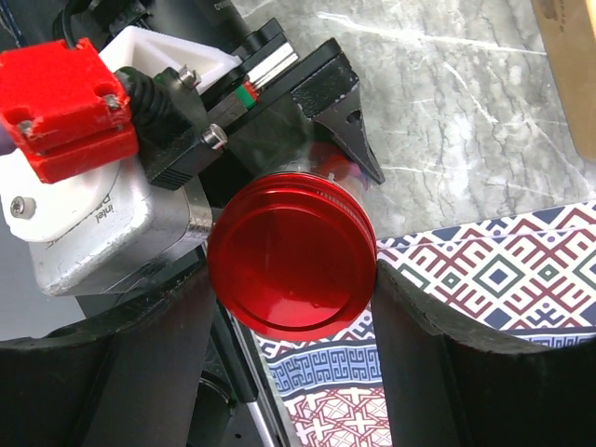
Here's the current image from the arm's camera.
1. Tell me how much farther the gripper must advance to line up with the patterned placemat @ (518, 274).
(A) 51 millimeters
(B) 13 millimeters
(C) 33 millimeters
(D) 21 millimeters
(A)
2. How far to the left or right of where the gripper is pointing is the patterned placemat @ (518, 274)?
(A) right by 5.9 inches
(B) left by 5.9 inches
(A)
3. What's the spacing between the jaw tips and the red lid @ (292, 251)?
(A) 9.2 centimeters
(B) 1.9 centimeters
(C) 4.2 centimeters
(B)
